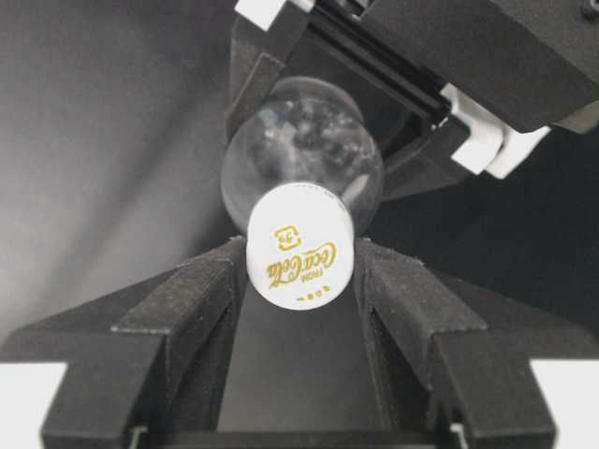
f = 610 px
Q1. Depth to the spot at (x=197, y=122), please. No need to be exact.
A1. 14 inches

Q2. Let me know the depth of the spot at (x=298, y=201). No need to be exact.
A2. 6 inches

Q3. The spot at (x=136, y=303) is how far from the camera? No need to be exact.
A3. 4 inches

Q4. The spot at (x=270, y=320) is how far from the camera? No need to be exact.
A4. 16 inches

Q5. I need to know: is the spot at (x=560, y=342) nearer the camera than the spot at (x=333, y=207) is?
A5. yes

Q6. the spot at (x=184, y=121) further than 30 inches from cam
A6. no

